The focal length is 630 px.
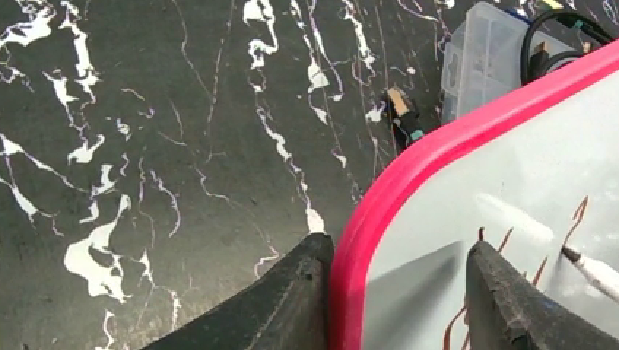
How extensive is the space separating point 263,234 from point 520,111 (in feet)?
0.872

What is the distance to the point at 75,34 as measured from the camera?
38.9 centimetres

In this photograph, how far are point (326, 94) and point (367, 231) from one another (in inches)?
12.74

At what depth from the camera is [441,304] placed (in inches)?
6.14

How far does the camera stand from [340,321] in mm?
131

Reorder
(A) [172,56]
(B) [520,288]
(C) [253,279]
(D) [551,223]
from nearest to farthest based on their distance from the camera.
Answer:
1. (B) [520,288]
2. (D) [551,223]
3. (C) [253,279]
4. (A) [172,56]

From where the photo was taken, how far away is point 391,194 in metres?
0.121

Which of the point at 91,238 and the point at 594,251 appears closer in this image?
the point at 594,251

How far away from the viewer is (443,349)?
0.563ft

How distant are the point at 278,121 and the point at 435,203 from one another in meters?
0.294

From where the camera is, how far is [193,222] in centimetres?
37.3

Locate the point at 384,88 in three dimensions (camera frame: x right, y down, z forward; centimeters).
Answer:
(5.7, -6.4, 46.1)

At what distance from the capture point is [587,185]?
182 mm

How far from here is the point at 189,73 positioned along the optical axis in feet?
1.333

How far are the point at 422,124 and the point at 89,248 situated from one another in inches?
9.43

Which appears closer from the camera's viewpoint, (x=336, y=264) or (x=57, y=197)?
(x=336, y=264)

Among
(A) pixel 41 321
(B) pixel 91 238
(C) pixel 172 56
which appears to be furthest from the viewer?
(C) pixel 172 56

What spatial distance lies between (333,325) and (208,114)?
0.933 feet

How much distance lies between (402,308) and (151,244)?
24.1 cm

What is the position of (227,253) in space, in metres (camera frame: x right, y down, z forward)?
(-0.045, 0.045, 0.373)

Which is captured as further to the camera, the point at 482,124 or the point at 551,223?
the point at 551,223

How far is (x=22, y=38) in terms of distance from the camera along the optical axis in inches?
14.83

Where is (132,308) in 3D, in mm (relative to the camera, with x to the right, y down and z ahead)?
(-90, 69, 344)
